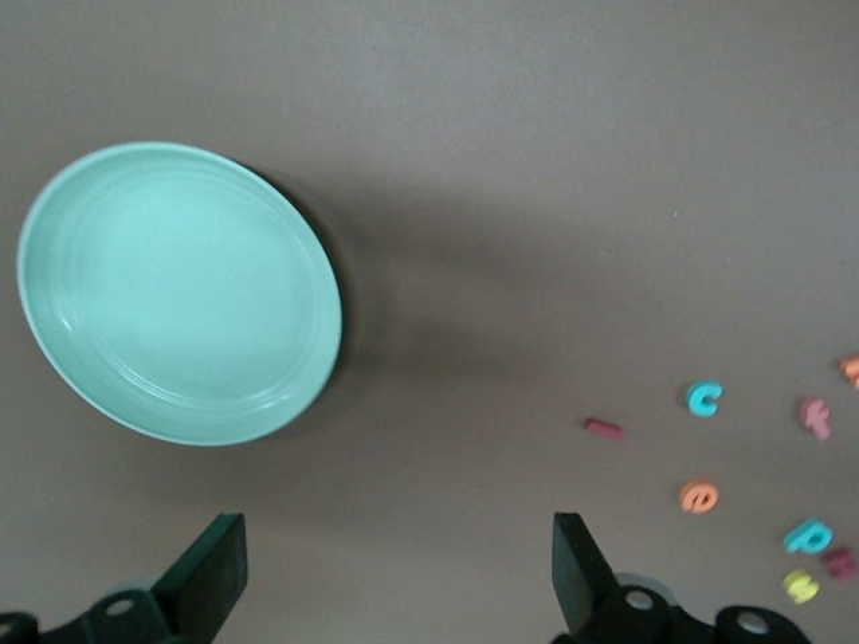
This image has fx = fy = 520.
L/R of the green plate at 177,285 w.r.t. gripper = left
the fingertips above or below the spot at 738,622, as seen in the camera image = above
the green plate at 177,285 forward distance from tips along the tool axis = 7 inches
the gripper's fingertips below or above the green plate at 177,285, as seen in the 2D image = below
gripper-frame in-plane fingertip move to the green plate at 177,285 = left 6 inches and up 3 inches
